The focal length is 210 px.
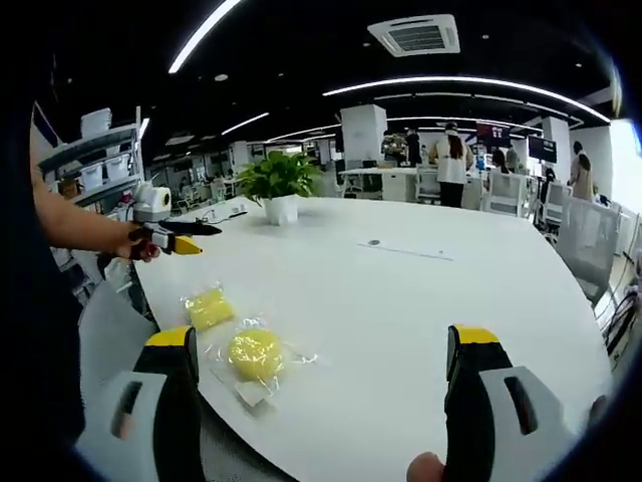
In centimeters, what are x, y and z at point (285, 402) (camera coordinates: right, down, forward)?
(-4.8, 21.2, 20.8)

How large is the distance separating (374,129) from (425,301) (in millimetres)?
5757

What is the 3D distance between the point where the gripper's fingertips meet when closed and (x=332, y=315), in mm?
256

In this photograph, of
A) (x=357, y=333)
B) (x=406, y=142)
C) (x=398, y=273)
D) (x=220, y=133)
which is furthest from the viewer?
(x=220, y=133)

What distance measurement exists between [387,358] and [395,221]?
25.54 inches

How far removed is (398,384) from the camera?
21.6 centimetres

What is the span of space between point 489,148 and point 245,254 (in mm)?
3363

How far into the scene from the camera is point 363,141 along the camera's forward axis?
5.35 meters

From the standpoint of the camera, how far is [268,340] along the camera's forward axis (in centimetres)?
27.1

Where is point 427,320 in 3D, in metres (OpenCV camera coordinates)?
(0.184, 0.146, 0.316)

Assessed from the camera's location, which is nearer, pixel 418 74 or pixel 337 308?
pixel 337 308

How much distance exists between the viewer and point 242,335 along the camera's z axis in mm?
281

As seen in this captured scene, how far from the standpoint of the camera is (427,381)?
20.8 centimetres

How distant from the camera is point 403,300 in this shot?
0.38 meters

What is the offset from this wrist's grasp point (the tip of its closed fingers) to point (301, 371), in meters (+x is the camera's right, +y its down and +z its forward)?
(-0.041, 0.136, 0.130)

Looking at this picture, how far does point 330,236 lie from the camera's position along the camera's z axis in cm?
73.8

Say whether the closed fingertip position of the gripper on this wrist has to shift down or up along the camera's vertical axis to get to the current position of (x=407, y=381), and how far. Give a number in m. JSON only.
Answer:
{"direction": "down", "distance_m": 0.137}

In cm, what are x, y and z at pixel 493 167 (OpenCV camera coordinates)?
(249.4, -102.2, 222.1)

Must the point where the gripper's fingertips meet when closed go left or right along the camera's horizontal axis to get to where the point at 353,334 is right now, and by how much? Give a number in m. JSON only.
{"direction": "right", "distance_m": 0.039}

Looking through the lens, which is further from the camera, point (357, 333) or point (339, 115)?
point (339, 115)

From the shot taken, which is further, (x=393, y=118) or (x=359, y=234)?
(x=393, y=118)

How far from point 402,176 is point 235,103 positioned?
393.0cm

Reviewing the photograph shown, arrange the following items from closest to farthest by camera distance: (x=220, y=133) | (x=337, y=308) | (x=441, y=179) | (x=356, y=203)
(x=337, y=308)
(x=356, y=203)
(x=441, y=179)
(x=220, y=133)

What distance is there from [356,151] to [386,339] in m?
5.89

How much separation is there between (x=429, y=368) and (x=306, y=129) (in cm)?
619.0

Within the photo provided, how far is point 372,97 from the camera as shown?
4.54 metres

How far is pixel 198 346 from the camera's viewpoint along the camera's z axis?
0.964 ft
